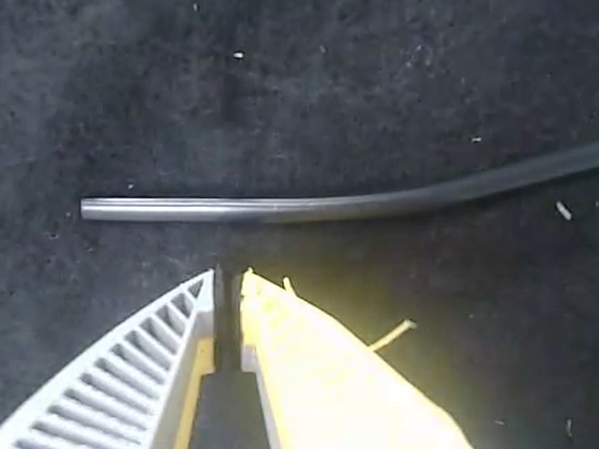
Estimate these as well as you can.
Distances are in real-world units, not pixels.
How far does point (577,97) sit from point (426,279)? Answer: Roughly 1.6 inches.
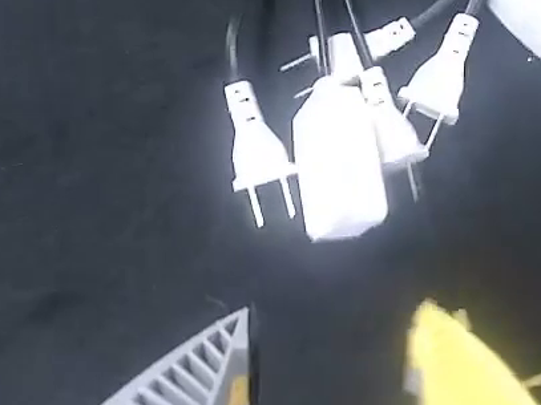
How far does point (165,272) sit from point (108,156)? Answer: Roughly 2.1 inches.
